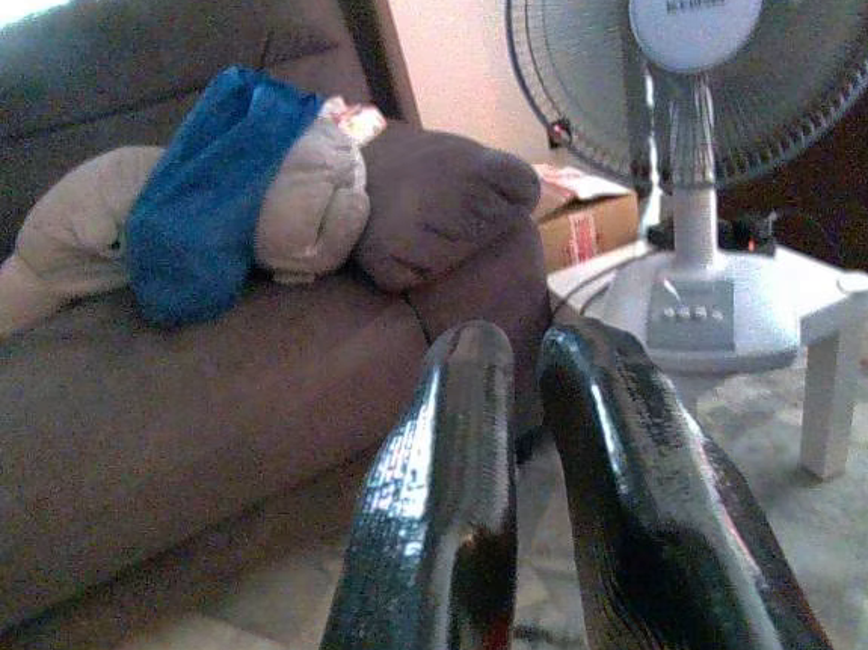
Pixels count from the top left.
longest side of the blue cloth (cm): 38.6
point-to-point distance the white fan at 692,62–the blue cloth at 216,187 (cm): 61.3
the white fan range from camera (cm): 51.0
